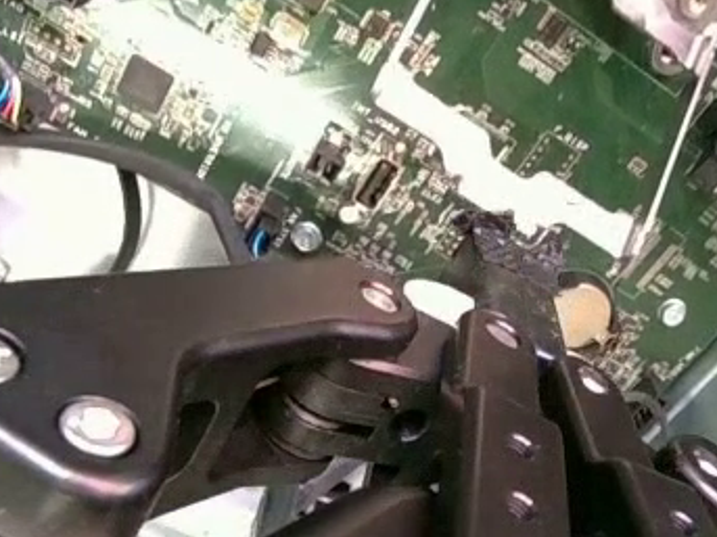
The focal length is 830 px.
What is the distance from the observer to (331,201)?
216 millimetres

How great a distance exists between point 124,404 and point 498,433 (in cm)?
4.1

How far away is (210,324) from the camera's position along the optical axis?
9.3 cm

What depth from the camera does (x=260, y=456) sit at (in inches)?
4.22

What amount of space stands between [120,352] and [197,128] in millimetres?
137

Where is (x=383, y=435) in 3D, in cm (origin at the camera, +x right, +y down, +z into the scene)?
(0.3, 2.3, 11.3)

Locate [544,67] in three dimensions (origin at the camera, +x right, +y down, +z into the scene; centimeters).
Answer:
(4.4, -4.7, 19.6)

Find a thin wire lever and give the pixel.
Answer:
(678, 143)

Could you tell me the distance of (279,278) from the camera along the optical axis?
0.359ft

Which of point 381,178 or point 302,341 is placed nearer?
point 302,341

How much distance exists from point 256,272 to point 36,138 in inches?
4.72

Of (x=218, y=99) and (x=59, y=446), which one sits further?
(x=218, y=99)

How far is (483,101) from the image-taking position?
201 mm

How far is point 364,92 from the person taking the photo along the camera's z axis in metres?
0.20

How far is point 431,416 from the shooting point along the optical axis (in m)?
0.11

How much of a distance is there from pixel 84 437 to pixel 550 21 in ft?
0.51

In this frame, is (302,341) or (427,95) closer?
(302,341)

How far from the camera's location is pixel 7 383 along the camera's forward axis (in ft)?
0.23
